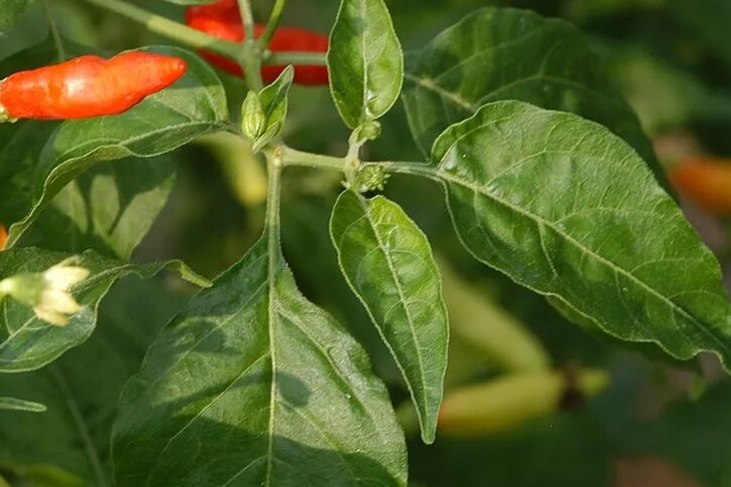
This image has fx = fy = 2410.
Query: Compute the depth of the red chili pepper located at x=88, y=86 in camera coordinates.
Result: Approximately 333 mm
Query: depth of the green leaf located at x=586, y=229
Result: Approximately 335 mm
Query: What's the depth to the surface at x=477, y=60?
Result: Approximately 368 mm
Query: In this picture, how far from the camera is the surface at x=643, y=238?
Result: Approximately 333 mm
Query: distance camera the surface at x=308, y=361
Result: Approximately 341 mm
